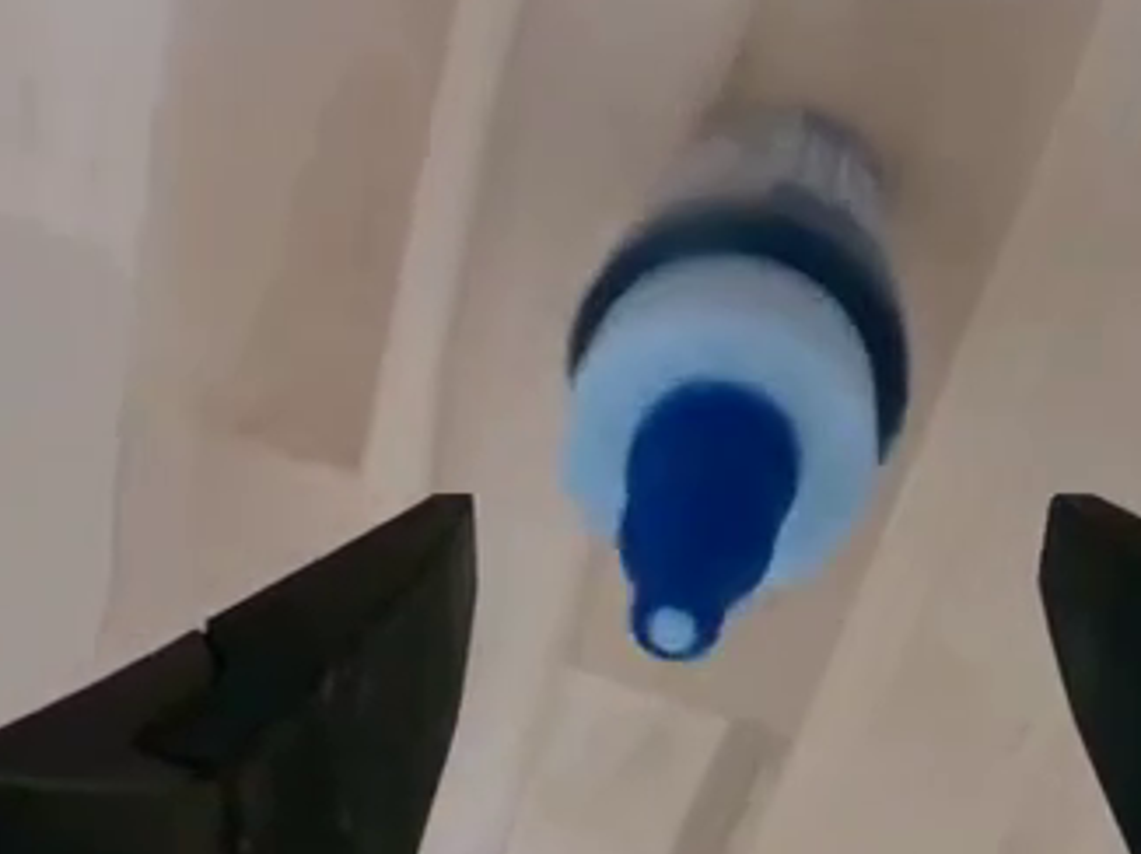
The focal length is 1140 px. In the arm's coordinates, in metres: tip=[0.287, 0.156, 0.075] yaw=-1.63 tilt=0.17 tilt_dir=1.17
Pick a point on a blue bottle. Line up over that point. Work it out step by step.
Blue bottle: at (726, 411)
Spot straight below the gripper: (809, 324)
Offset right in the image ≈ -0.002 m
Offset up in the image ≈ 0.019 m, ignoring height (the point only appears below the landing spot because of the viewpoint)
Image right, in the arm's axes = (cos(yaw), sin(yaw)) = (cos(-1.63), sin(-1.63)) = (-0.059, -0.998)
Image up, in the arm's axes = (-sin(yaw), cos(yaw)) = (0.998, -0.059)
Move = offset right × image right + offset up × image up = -0.002 × (-0.059, -0.998) + 0.019 × (0.998, -0.059) = (0.019, 0.001) m
Goal = tip + move = (0.287, 0.156) + (0.019, 0.001) = (0.306, 0.157) m
Distance to move = √(0.019² + 0.001²) = 0.019 m
Lined up before moving (within 0.02 m)? 0.019 < 0.02, so yes
